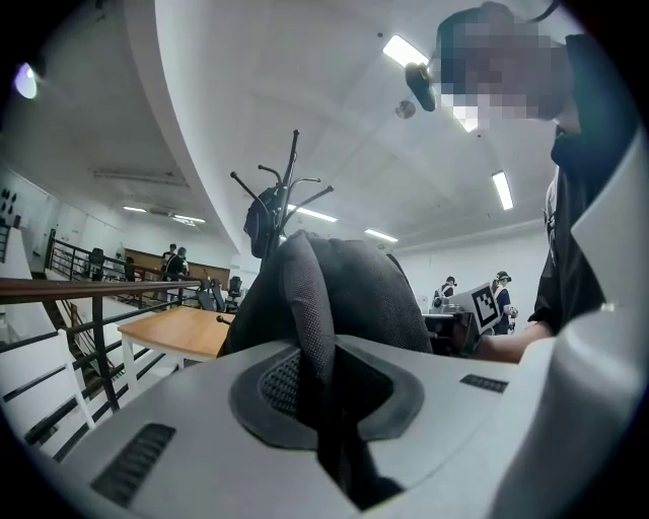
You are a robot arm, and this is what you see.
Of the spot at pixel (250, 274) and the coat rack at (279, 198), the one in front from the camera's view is the coat rack at (279, 198).
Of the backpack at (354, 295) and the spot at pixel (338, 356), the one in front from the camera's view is the spot at pixel (338, 356).
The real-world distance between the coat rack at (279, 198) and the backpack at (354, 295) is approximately 0.47 m.
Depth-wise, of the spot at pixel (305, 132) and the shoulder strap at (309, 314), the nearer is the shoulder strap at (309, 314).
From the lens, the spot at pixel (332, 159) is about 2.55 m away.
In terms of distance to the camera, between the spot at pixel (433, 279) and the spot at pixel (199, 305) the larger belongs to the spot at pixel (433, 279).
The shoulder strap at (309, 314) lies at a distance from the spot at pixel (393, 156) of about 3.12 m.
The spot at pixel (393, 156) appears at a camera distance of 2.25 m.
